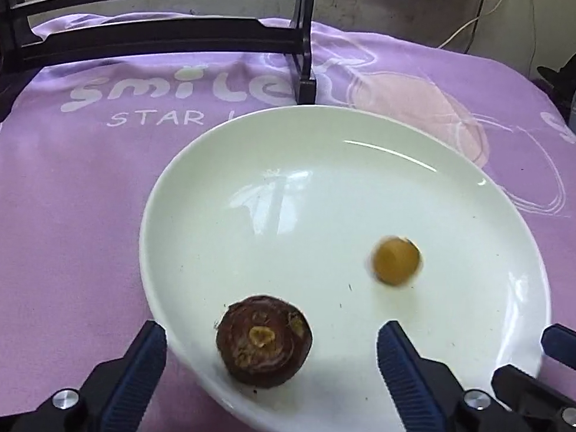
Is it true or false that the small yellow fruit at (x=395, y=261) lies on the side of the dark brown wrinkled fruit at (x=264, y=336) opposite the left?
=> True.
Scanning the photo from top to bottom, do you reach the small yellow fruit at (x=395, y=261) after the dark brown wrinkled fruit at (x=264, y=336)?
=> No.
